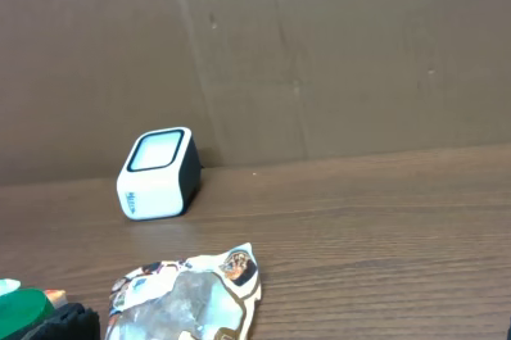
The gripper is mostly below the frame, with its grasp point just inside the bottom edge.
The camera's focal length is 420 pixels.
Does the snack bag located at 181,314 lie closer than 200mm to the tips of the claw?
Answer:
no
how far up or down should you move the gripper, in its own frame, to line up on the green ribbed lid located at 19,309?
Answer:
down by 138mm
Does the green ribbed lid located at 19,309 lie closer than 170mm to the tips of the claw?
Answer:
no
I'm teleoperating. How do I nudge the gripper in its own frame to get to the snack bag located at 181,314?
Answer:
left by 105mm, down by 170mm and forward by 183mm
